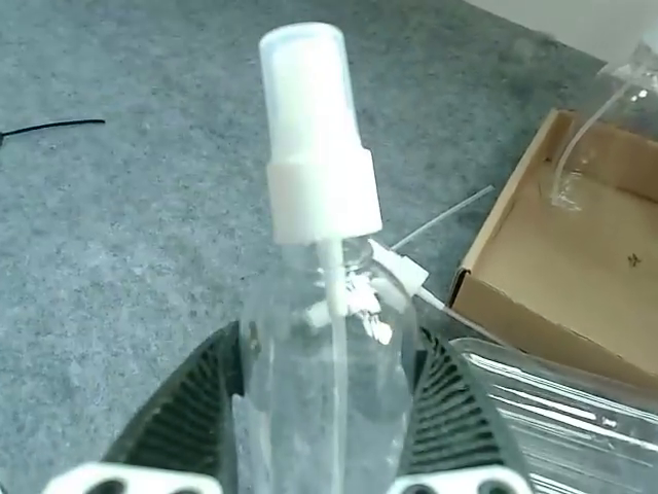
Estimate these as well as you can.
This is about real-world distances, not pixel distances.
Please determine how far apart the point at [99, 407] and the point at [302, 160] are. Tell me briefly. About 7.9 inches apart.
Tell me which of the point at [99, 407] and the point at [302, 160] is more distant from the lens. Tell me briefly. That would be the point at [99, 407].
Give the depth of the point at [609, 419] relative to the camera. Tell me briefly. The depth is 8.9 inches.
